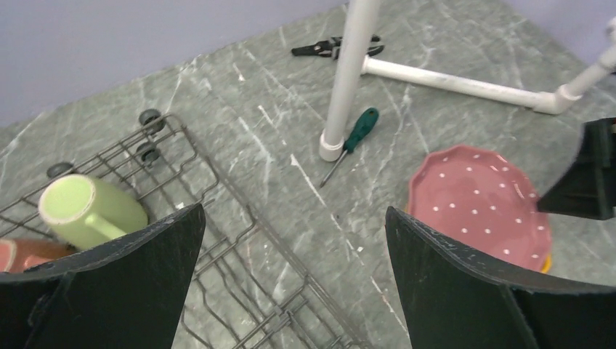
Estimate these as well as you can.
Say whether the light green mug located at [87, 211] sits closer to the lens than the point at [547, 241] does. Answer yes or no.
Yes
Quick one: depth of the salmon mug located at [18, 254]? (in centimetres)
Roughly 31.9 centimetres
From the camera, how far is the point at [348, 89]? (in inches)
Roughly 13.2 inches
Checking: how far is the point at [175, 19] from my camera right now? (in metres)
Roughly 0.508 metres
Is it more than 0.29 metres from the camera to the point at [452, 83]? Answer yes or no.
Yes
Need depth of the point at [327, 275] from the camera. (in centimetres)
Roughly 40.8 centimetres
